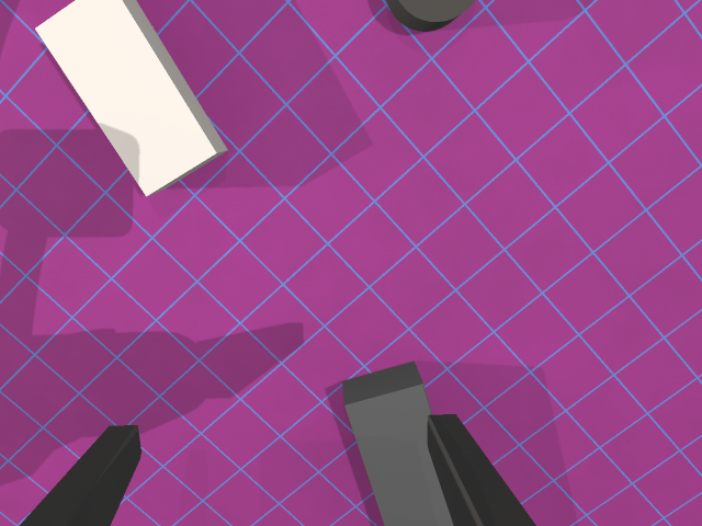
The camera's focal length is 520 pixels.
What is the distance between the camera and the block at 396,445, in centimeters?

about 25.0 centimeters

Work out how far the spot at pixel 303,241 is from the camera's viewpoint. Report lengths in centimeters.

about 24.8 centimeters

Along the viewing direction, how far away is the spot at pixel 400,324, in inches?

about 10.3 inches

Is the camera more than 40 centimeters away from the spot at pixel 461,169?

nope

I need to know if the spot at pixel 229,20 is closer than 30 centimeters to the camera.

yep

